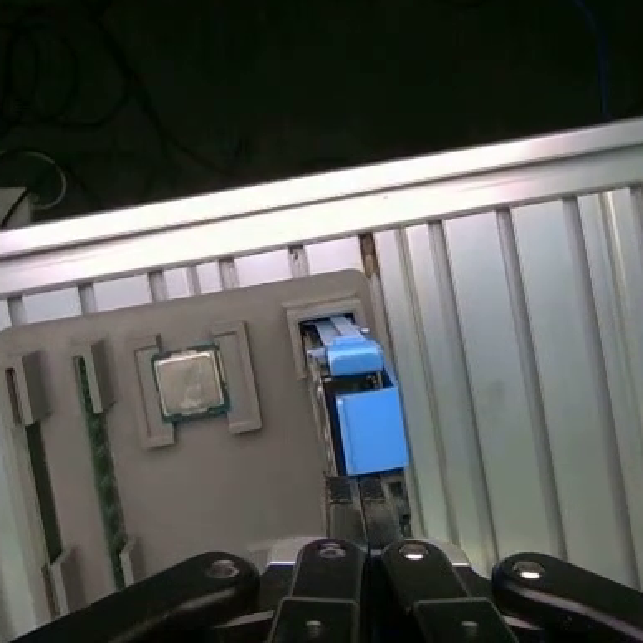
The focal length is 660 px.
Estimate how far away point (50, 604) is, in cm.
33.8
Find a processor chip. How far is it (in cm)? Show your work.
Position in the image: (189, 378)
Endpoints: (184, 352), (196, 417)
Apparent span = √((196 - 184)² + (417 - 352)²) = 66 px
Actual span ≈ 3.5 cm
Distance = focal length × actual span / apparent span = 660 × 3.5 / 66 = 35.0 cm
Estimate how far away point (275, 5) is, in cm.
119.4
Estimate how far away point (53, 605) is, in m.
0.34
